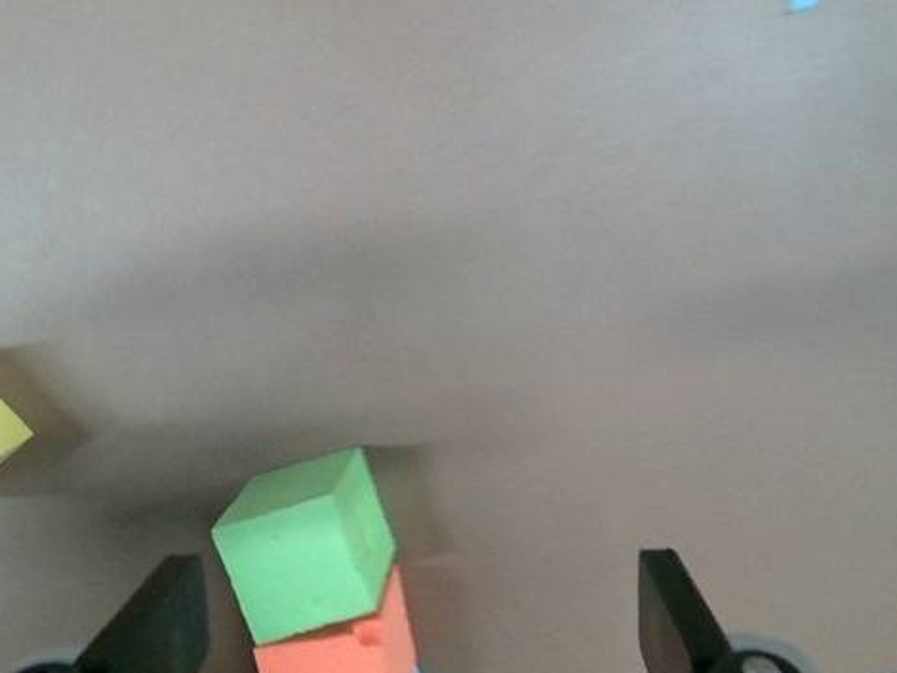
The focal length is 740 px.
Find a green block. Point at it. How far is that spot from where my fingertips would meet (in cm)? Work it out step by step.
Where the fingertips would meet: pixel (424, 561), depth ≈ 16.4 cm
Green block: pixel (305, 546), depth ≈ 32.6 cm
Forward = object depth - fingertip depth = 32.6 - 16.4 = 16.2 cm
Right of the fingertips ≈ -6.3 cm
Down from the fingertips ≈ 5.3 cm
Straight-line distance = √(forward² + right² + down²) = √(16.2² + (-6.3)² + 5.3²) = 18.2 cm
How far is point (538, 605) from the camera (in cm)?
39.7
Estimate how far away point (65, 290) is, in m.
0.371
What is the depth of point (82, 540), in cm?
39.5
